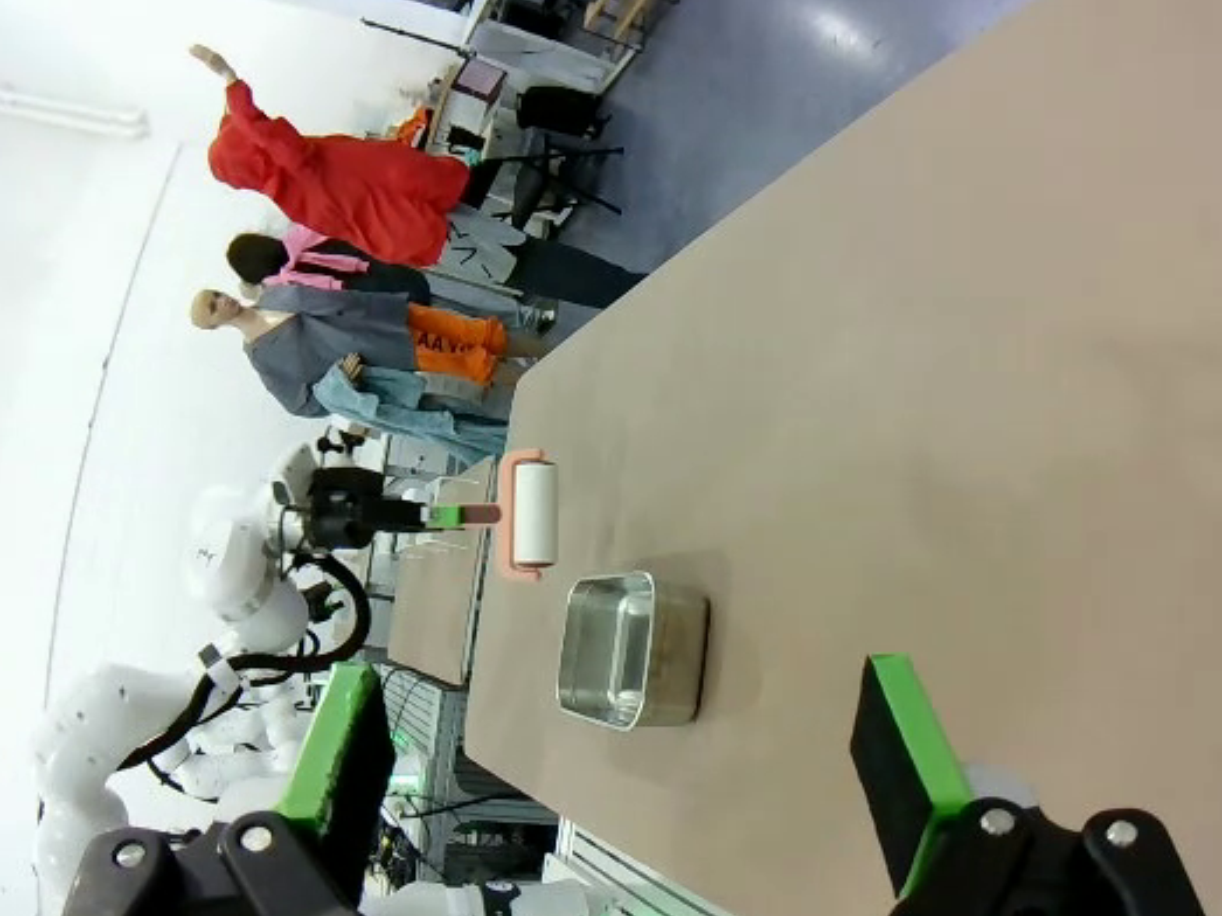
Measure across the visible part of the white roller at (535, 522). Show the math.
Real span ~ 10.3 cm
Edges: (535, 463), (535, 566)
Apparent span = 566 - 463 = 103 px
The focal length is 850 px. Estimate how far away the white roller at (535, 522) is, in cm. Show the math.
Depth = focal length * real span / apparent span = 850 * 10.3 / 103 = 85.0 cm
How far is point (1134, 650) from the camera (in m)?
0.326
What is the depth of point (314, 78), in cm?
412.1
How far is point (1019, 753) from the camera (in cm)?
36.9
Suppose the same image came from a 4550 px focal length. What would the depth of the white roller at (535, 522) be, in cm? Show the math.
Depth = focal length * real span / apparent span = 4550 * 10.3 / 103 = 455.0 cm
